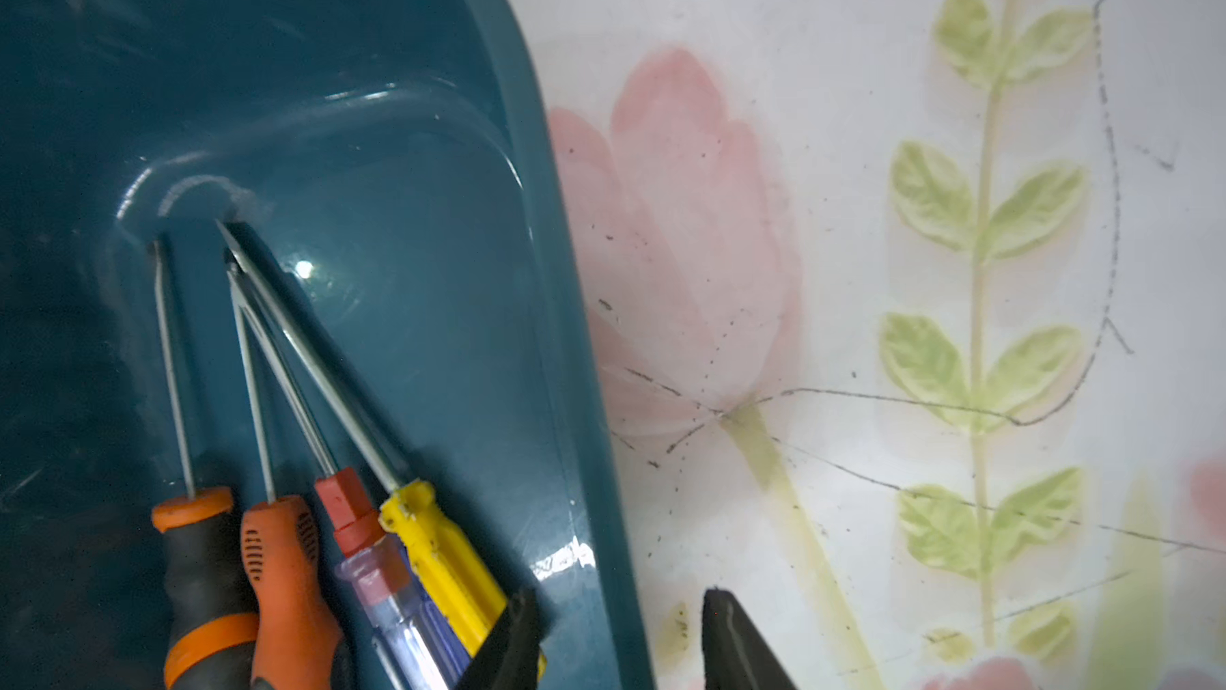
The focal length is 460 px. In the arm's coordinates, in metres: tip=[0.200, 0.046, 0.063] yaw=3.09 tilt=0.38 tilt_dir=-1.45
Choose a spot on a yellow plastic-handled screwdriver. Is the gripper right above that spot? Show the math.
Yellow plastic-handled screwdriver: at (451, 572)
Spot straight below the gripper: (630, 509)
Gap right in the picture ≈ -0.054 m
Gap up in the picture ≈ -0.015 m
Picture right, in the arm's axes = (cos(yaw), sin(yaw)) = (cos(3.09), sin(3.09)) = (-0.999, 0.052)
Picture up, in the arm's axes = (-sin(yaw), cos(yaw)) = (-0.052, -0.999)
Move = gap right × picture right + gap up × picture up = -0.054 × (-0.999, 0.052) + (-0.015) × (-0.052, -0.999) = (0.055, 0.012) m
New position = tip + move = (0.200, 0.046) + (0.055, 0.012) = (0.255, 0.058) m
Distance to move = √(0.055² + 0.012²) = 0.056 m
Lined up (within 0.02 m)? 0.056 ≥ 0.02, so no
